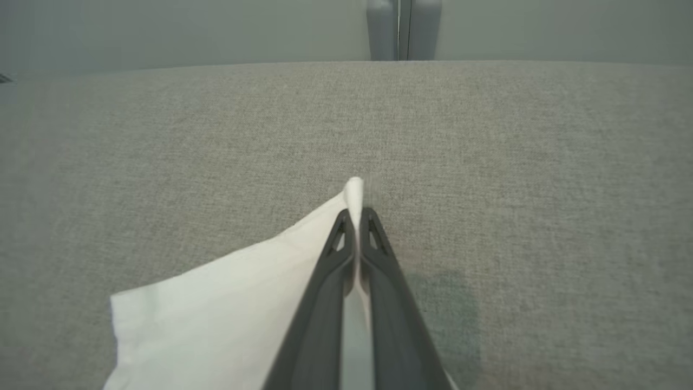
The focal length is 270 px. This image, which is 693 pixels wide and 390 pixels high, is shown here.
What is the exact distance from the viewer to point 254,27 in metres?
0.42

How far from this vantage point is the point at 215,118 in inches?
6.37

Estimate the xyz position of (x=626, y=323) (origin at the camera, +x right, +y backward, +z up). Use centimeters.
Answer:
(10.1, -9.1, -4.7)

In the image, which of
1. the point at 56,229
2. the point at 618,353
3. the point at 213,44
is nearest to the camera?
the point at 618,353

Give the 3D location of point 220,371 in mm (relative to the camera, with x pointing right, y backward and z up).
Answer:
(-48, -100, -68)

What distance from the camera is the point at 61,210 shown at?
0.14 m

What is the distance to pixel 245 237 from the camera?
4.82 inches

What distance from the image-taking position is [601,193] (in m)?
0.11

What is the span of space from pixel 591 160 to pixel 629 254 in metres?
0.04

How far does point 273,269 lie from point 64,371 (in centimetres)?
10.5

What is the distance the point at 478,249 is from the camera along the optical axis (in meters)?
0.11

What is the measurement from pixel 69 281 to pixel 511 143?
0.23 m

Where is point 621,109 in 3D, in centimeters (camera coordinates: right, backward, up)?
(14.3, -13.3, 4.4)

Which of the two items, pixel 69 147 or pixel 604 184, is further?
pixel 69 147

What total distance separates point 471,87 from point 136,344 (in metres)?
0.21

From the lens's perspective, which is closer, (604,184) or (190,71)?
(604,184)

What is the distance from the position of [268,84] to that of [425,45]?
1.143ft

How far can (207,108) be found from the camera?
168 millimetres

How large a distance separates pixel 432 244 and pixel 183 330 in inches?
4.31

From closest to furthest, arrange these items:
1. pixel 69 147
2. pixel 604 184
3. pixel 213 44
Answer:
1. pixel 604 184
2. pixel 69 147
3. pixel 213 44

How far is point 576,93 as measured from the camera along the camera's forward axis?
0.14m

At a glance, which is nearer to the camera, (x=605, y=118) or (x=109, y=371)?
(x=109, y=371)

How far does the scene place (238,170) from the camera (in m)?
0.14
